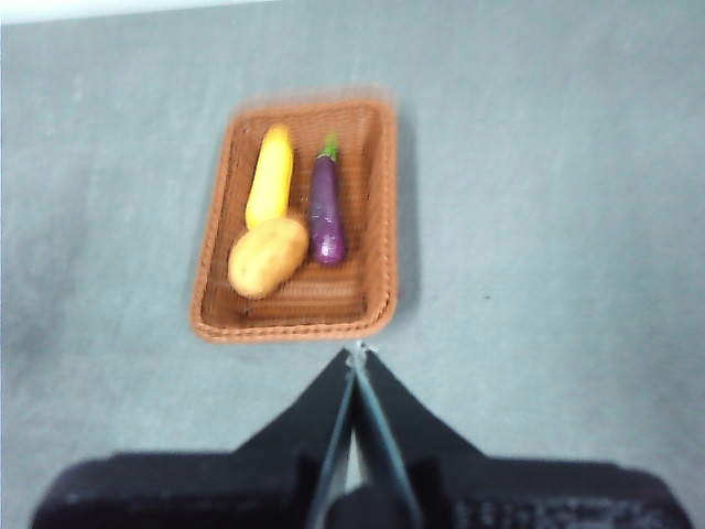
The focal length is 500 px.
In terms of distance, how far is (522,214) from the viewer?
0.536 meters

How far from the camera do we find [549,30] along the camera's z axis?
2.191 feet

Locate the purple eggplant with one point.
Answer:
[325, 209]

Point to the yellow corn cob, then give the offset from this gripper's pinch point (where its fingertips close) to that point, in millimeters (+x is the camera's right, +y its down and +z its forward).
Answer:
(269, 175), offset (-99, -120, 404)

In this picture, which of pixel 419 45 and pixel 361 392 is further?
pixel 419 45

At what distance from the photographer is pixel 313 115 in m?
0.566

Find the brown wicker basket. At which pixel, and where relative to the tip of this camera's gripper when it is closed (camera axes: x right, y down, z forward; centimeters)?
(375,220), offset (1.4, -6.9, 37.0)

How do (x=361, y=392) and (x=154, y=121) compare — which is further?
(x=154, y=121)

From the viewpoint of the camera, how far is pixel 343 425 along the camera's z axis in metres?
0.095

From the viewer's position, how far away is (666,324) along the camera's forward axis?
0.461 m

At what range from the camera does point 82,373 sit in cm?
51.4

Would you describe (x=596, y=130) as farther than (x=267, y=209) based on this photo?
Yes

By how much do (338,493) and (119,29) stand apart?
0.889 meters

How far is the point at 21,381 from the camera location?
20.36 inches

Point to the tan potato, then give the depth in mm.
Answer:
(267, 256), 471 mm

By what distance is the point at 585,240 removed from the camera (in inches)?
20.15

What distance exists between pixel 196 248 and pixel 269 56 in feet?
1.043

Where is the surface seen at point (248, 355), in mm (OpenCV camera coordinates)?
(-113, 93, 498)

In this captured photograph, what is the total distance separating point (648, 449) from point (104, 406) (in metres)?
0.500

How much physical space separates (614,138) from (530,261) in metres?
0.192

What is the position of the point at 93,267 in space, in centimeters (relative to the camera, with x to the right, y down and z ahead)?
(-30.8, 0.5, 57.4)
